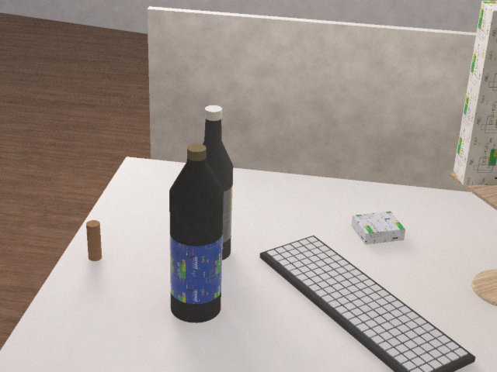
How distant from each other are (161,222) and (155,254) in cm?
11.9

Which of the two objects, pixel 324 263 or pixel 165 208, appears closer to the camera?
pixel 324 263

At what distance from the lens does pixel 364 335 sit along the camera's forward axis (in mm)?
1412

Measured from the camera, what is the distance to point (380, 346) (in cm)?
138.6

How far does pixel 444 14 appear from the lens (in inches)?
193.55

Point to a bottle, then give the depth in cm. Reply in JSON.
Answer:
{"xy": [196, 239], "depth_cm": 137.1}

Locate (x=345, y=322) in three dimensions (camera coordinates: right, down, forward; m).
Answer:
(0.164, 0.232, 1.444)

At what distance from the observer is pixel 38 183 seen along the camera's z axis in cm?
374.0

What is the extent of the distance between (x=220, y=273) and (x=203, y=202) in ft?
0.516

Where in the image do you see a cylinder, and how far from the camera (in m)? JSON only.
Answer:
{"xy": [94, 240], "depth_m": 1.584}

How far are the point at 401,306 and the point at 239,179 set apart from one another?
56.6 centimetres

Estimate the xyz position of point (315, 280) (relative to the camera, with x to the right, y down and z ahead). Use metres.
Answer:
(0.122, 0.173, 1.544)

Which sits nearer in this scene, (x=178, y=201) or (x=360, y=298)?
(x=178, y=201)

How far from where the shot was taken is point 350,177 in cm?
221.7

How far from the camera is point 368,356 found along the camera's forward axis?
1.387 metres

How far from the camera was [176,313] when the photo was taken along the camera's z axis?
1.457m

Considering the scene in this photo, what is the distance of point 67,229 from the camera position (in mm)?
3406

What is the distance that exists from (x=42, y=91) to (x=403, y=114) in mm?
2998

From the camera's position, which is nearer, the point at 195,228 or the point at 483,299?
the point at 195,228
